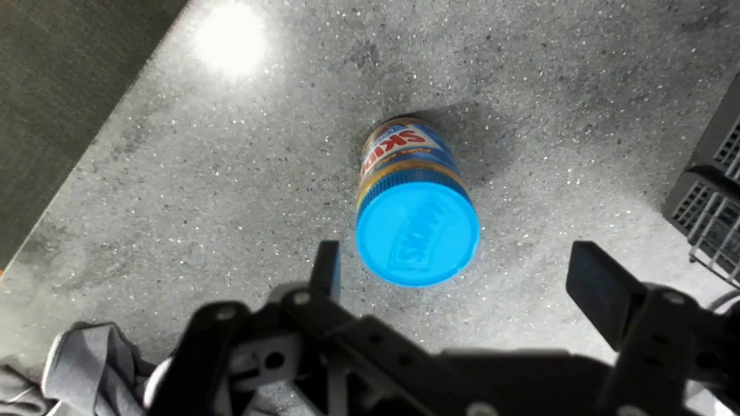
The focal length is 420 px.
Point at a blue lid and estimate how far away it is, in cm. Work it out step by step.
Pixel: (417, 218)
Endpoints: (356, 228), (478, 228)
Size in the image = 478 − 356 = 122 px
Physical size ≈ 7.0 cm
Depth = focal length × physical size ÷ size in the image = 420 × 7.0 ÷ 122 = 24.1 cm
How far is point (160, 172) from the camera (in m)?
0.366
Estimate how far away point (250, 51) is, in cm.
32.0
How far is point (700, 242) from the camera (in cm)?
33.3
